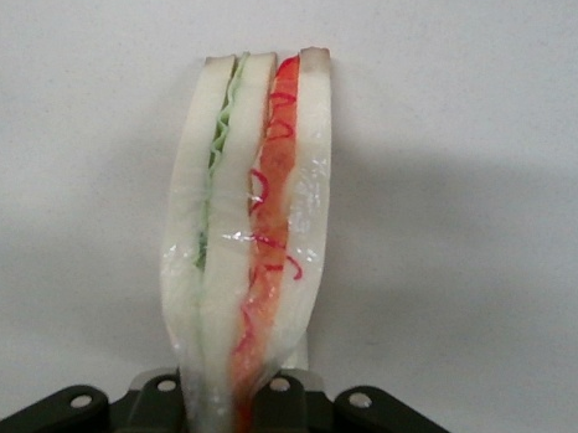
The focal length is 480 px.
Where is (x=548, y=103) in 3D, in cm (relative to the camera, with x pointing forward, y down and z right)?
(18.9, -4.4, 10.2)

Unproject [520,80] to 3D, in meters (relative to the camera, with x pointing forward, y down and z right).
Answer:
(0.186, -0.053, 0.090)

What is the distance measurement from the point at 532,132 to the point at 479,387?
11.9 cm

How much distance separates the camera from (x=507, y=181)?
19.9cm

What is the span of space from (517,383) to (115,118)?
214 mm

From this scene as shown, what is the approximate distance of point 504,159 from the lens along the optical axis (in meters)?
0.20

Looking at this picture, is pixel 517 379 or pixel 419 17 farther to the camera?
pixel 517 379

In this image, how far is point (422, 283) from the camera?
0.698ft

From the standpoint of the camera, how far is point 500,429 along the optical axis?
0.23 meters

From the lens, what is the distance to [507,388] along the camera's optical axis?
22.8 cm

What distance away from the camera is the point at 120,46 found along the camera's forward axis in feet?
0.60

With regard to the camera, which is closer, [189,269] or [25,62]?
[189,269]

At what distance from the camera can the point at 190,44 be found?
0.18m

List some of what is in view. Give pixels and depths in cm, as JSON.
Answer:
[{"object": "sandwich", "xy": [247, 251], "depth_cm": 12.3}]

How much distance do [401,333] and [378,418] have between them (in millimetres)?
119

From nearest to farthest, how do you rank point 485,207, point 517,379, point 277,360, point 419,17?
point 277,360, point 419,17, point 485,207, point 517,379

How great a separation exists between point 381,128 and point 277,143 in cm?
6.8

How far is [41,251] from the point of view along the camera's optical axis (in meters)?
0.21
